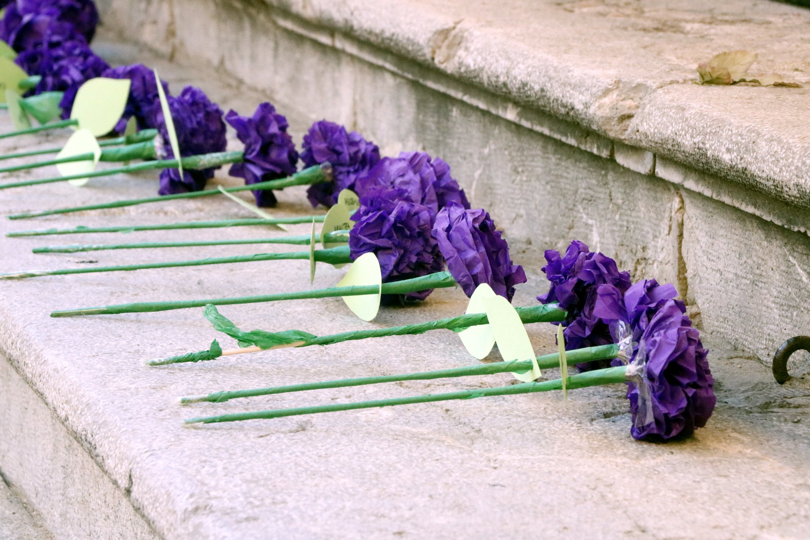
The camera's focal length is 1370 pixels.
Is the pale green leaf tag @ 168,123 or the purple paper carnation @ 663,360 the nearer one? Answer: The purple paper carnation.
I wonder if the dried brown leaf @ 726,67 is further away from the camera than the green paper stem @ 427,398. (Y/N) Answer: Y.
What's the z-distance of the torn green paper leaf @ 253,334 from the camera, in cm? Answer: 70.8cm.
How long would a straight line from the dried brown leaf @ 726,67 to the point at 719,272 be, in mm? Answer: 137mm.
